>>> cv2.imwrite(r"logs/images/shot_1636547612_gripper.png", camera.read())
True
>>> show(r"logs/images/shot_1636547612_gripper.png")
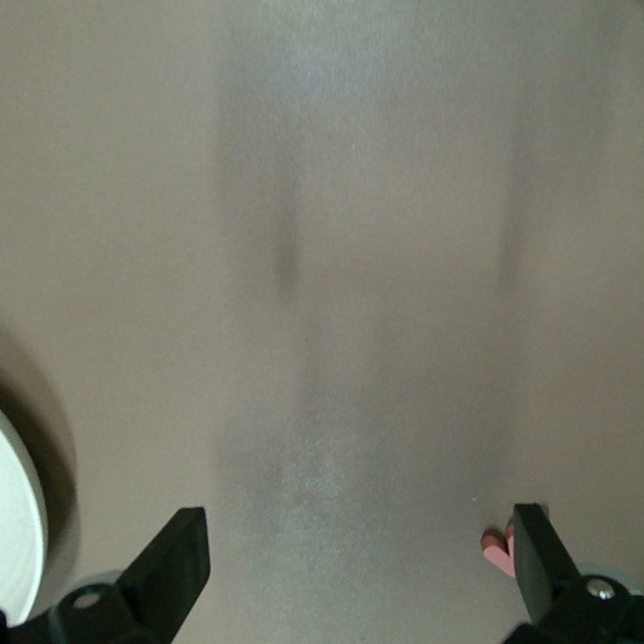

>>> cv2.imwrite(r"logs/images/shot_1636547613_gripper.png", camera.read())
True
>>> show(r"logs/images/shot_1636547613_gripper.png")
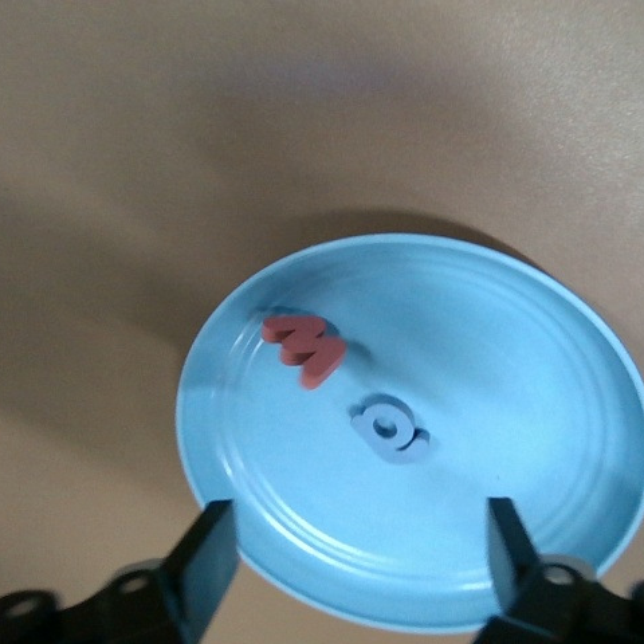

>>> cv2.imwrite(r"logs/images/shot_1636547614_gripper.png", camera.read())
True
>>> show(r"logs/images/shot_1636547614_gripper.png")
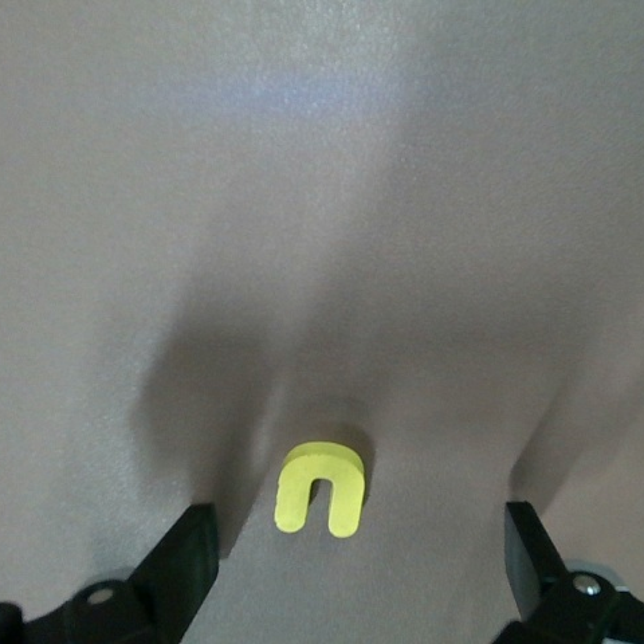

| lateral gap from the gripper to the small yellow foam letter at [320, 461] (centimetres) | left 0.9 |
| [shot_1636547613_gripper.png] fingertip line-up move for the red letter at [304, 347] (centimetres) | left 2.5, then up 4.5 |
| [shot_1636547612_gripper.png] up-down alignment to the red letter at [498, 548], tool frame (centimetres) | down 6.2 |
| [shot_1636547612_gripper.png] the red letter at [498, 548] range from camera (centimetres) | 25.7 |
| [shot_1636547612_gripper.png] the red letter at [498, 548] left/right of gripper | right |
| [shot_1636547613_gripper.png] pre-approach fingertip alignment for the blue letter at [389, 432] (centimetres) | right 0.9, then up 0.6 |
